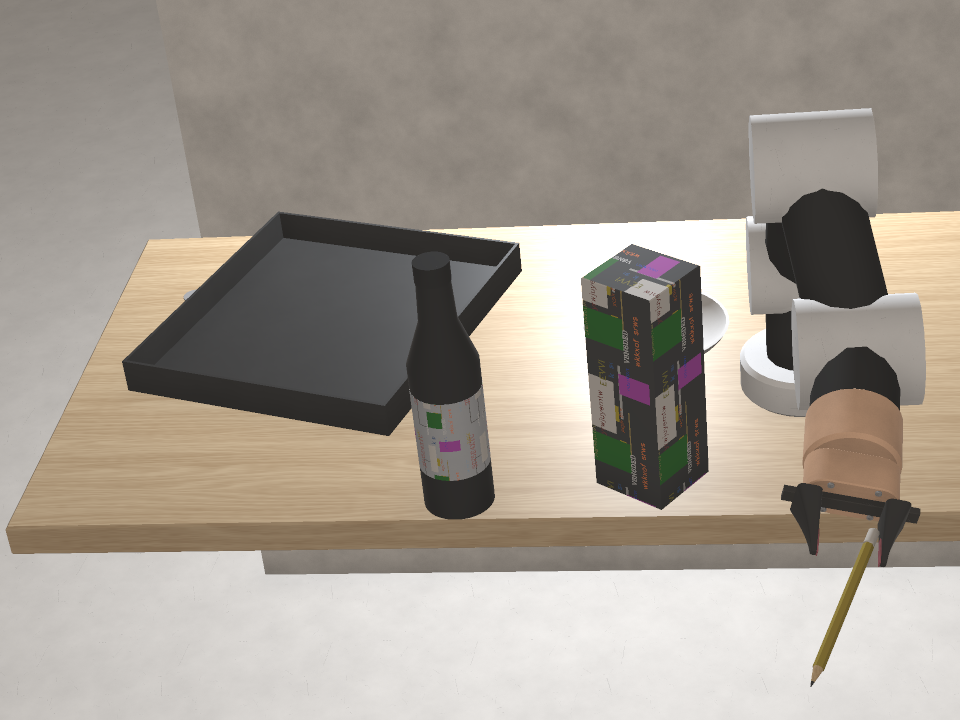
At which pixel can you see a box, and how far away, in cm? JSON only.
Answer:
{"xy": [646, 374], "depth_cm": 159.0}

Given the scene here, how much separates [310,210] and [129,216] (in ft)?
4.31

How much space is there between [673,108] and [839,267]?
2.528 feet

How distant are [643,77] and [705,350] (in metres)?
0.52

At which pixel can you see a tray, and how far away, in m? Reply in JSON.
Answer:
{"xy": [315, 321], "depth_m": 1.965}

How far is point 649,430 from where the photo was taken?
5.311ft

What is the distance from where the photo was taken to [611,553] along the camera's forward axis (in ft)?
8.51

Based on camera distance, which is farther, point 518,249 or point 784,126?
point 518,249

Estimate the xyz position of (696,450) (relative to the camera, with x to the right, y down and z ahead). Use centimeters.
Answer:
(18.0, 7.5, 166.9)

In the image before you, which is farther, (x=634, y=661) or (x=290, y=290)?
(x=634, y=661)

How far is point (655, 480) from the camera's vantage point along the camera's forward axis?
5.388 ft

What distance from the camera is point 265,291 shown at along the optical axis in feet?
6.64

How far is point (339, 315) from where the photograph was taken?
1.97 meters

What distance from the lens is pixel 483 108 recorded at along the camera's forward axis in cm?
227.2

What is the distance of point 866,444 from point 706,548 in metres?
1.16

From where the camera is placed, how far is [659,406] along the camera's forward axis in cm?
160.5

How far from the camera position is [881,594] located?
8.257 ft

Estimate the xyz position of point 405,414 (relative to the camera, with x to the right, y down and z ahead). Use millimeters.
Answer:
(-67, 49, 1812)

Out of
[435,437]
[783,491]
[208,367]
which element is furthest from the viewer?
[208,367]
